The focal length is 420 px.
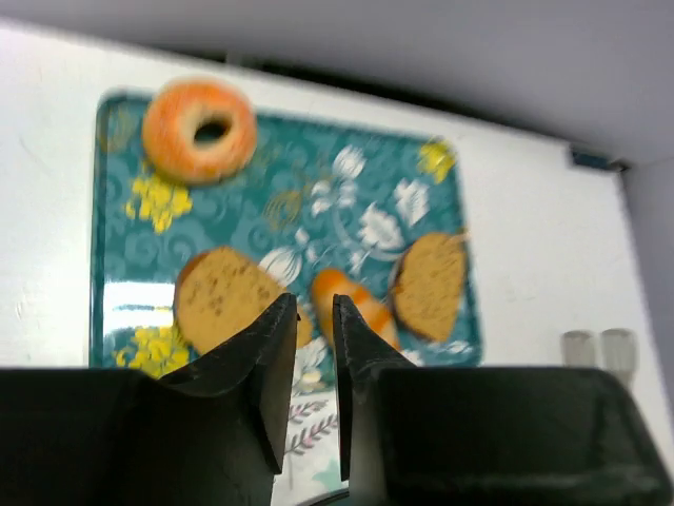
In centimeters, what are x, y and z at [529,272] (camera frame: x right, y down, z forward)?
(19.6, 1.5, 40.4)

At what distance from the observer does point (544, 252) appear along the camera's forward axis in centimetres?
41.5

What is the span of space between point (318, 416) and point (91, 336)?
0.165 meters

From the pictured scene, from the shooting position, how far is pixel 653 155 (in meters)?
0.505

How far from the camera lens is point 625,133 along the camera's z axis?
475 millimetres

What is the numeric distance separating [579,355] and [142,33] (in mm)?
488

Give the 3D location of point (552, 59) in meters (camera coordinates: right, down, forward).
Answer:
(0.217, -0.192, 0.397)

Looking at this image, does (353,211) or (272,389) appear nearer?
(272,389)

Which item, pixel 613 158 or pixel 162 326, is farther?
pixel 613 158

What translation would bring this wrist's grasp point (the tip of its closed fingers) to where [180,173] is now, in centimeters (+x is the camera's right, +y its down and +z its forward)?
(-9.4, -7.2, 12.5)

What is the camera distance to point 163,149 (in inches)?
10.49

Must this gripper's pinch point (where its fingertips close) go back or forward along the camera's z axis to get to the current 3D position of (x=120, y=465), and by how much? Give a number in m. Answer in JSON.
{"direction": "back", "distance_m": 0.114}

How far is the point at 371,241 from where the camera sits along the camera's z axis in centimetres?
33.6

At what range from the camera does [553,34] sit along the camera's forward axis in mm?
375

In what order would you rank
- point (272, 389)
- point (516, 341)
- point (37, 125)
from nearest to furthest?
point (272, 389), point (37, 125), point (516, 341)

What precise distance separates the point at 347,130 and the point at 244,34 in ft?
0.353

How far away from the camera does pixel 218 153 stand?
277mm

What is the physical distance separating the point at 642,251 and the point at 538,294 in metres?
0.184

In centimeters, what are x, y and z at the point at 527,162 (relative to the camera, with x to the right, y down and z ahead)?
(20.2, -9.6, 41.9)

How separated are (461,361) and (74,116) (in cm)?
35.0

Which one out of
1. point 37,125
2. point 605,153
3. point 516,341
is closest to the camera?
point 37,125

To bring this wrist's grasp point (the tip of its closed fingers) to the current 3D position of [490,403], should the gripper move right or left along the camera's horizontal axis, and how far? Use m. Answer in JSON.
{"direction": "right", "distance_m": 0.018}

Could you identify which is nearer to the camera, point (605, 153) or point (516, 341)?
point (516, 341)

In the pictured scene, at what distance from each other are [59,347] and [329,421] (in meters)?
0.188

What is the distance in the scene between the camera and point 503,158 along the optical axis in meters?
0.407

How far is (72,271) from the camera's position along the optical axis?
0.842ft

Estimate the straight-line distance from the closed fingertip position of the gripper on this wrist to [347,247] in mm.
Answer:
180
